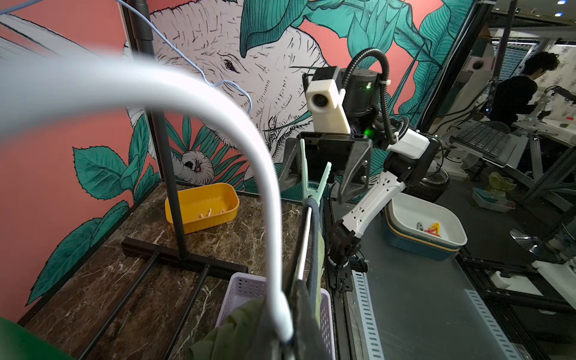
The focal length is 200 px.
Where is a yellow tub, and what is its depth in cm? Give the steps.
Pixel: (199, 205)
Edge pixels: (205, 185), (213, 226)
Apparent span = √((213 - 205)² + (226 - 185)²) = 42 px
Real span ≈ 16.6 cm
Distance from the camera = focal length × real span / apparent span = 200 × 16.6 / 42 = 79.0 cm
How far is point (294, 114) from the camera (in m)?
0.759
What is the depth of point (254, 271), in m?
0.624
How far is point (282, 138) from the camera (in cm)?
81.6
